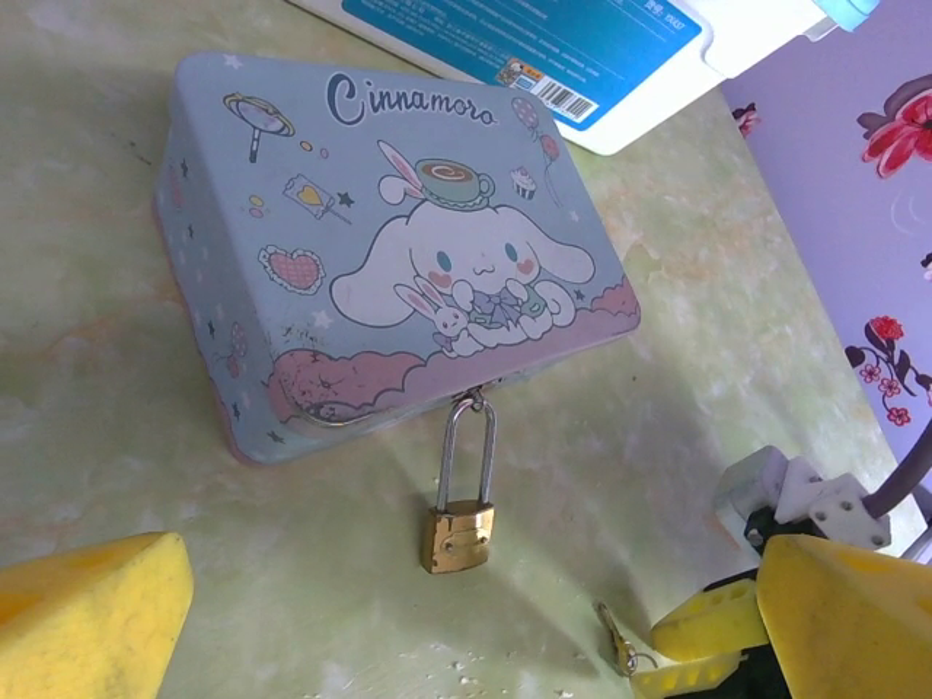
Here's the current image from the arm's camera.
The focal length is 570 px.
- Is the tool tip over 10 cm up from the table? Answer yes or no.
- yes
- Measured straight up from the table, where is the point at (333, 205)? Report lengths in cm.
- 7.4 cm
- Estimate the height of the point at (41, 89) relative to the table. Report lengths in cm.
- 0.0 cm
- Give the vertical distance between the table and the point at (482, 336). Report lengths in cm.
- 7.4 cm
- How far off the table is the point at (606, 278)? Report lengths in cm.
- 7.4 cm
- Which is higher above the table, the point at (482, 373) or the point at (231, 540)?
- the point at (482, 373)
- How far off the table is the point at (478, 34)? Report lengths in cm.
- 4.5 cm
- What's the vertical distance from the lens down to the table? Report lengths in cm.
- 22.4 cm
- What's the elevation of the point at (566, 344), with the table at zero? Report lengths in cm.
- 7.4 cm
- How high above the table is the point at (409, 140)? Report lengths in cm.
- 7.5 cm
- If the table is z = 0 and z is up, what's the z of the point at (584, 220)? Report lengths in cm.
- 7.5 cm
